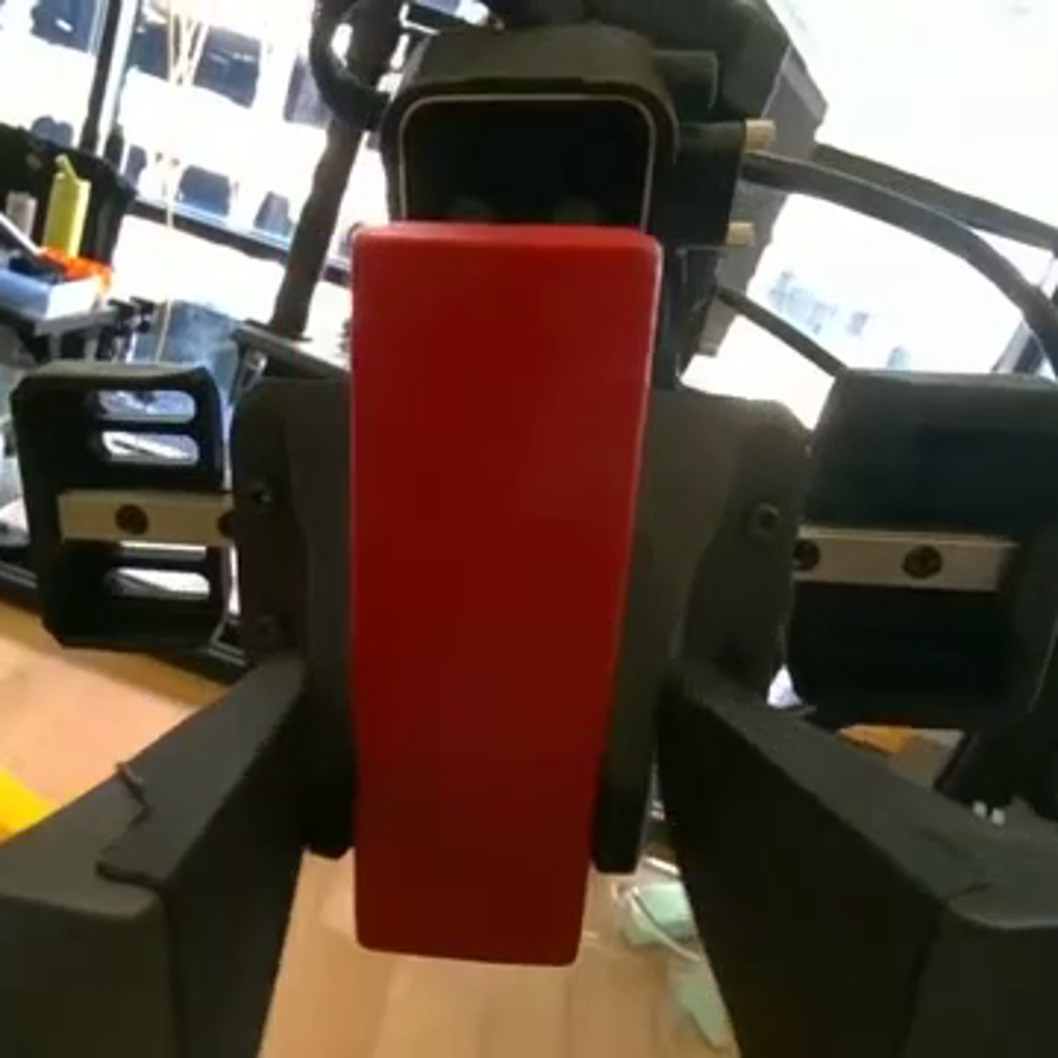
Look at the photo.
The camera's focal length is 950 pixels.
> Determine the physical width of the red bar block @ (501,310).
2.5 cm or so.
